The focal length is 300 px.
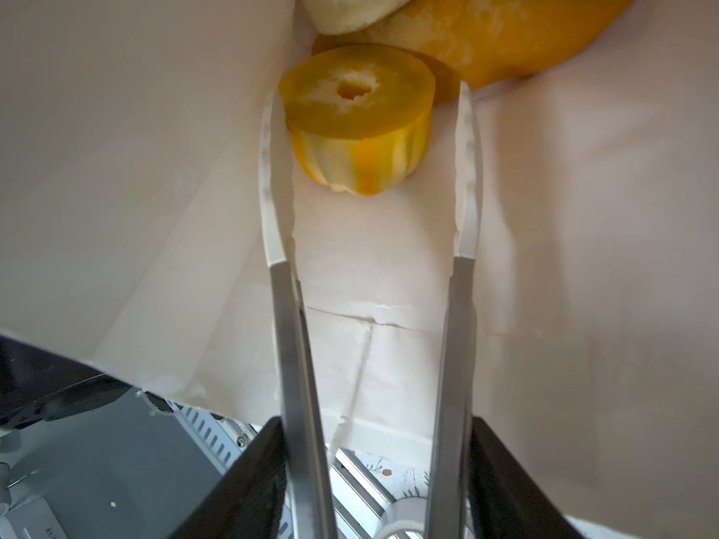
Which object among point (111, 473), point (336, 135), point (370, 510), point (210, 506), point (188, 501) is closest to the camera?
point (210, 506)

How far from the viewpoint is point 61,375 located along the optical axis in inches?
8.92

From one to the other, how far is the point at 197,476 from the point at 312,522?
1.201ft

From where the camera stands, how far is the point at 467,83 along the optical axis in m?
0.14

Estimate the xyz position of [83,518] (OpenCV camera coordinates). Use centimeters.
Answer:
(-38.0, 32.2, 44.8)

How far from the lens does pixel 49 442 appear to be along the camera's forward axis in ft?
1.55

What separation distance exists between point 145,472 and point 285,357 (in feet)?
1.42

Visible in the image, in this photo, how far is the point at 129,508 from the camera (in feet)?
1.34

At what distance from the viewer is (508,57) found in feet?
0.44

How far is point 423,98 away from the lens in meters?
0.13

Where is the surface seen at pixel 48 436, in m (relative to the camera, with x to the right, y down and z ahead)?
(-0.452, 0.228, 0.474)

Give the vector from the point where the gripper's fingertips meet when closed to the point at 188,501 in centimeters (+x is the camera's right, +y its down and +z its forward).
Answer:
(-20.0, 20.2, 27.0)

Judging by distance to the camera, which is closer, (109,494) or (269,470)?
(269,470)

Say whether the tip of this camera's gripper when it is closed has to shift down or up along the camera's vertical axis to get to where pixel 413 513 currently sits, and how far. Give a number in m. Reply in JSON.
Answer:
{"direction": "down", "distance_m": 0.135}

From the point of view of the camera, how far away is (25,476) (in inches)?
19.73

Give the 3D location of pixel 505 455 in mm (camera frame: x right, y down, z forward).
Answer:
(37, 44, 74)

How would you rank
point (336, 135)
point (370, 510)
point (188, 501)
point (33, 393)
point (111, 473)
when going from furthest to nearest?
point (111, 473)
point (188, 501)
point (370, 510)
point (33, 393)
point (336, 135)

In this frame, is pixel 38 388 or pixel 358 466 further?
pixel 358 466

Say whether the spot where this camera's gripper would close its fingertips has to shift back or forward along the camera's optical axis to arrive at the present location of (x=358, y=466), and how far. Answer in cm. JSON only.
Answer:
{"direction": "forward", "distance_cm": 18.2}

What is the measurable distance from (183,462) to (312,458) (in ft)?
1.24

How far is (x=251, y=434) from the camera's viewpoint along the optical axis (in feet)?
1.05

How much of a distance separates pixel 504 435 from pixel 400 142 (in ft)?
0.41

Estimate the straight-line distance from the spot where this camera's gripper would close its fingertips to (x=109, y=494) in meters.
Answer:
0.52

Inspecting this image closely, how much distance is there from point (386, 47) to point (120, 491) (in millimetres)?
557

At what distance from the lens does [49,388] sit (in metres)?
0.22

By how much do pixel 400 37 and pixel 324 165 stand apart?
0.07m

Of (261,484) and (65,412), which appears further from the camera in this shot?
(65,412)
